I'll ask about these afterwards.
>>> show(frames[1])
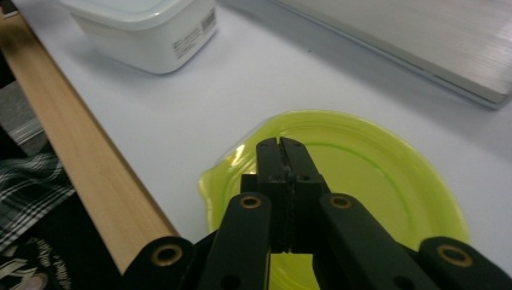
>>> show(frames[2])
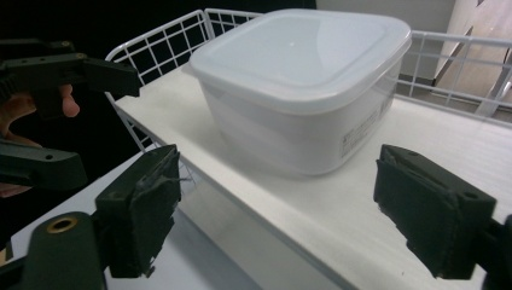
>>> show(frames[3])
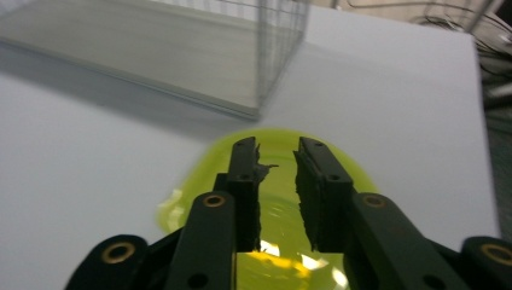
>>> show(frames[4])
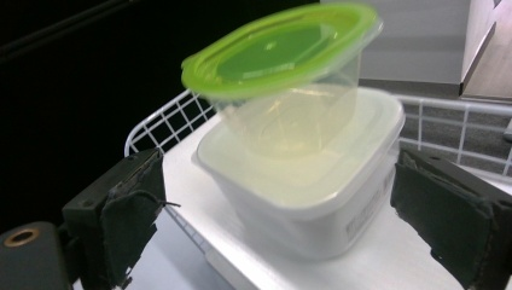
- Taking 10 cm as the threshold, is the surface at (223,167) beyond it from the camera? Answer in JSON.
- {"estimate": true}
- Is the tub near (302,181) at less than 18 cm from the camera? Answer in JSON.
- {"estimate": true}
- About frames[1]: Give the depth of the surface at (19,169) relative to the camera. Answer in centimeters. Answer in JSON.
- {"estimate_cm": 28.2}
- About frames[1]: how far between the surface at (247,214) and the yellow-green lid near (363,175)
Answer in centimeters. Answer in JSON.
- {"estimate_cm": 13.9}
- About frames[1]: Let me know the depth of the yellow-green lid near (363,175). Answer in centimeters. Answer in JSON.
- {"estimate_cm": 18.3}
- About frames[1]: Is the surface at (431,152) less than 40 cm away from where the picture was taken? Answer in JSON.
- {"estimate": true}
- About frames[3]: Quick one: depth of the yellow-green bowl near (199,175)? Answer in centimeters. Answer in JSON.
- {"estimate_cm": 21.6}
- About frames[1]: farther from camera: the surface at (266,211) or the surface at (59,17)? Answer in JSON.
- {"estimate": "surface at (59,17)"}
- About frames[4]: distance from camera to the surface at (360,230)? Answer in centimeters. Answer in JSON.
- {"estimate_cm": 16.3}
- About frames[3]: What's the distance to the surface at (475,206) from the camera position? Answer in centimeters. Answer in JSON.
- {"estimate_cm": 20.1}
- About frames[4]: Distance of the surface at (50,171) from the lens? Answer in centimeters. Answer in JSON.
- {"estimate_cm": 93.7}
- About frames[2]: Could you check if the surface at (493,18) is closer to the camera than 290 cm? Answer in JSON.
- {"estimate": true}
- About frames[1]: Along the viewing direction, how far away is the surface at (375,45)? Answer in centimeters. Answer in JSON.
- {"estimate_cm": 25.0}
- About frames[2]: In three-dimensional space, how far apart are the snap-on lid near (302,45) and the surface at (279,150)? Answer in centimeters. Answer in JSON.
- {"estimate_cm": 7.0}
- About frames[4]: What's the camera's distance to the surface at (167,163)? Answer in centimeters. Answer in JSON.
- {"estimate_cm": 32.3}
